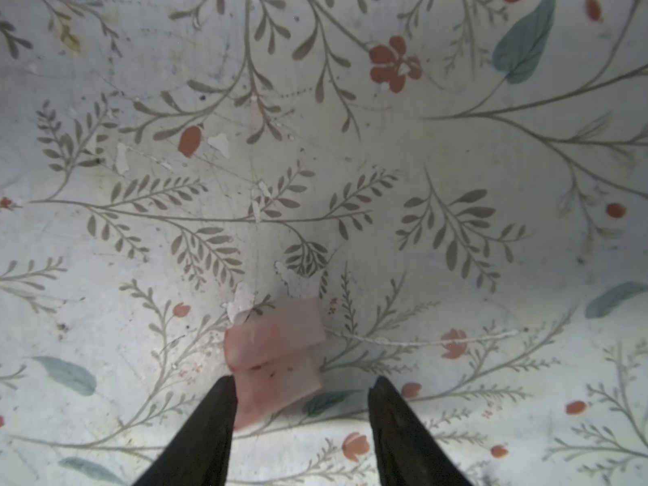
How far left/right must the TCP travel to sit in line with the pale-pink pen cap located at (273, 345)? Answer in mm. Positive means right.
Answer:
-11
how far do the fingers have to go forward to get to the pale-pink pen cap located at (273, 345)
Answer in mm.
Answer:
13
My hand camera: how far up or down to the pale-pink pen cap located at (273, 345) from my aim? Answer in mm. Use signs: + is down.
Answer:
-7
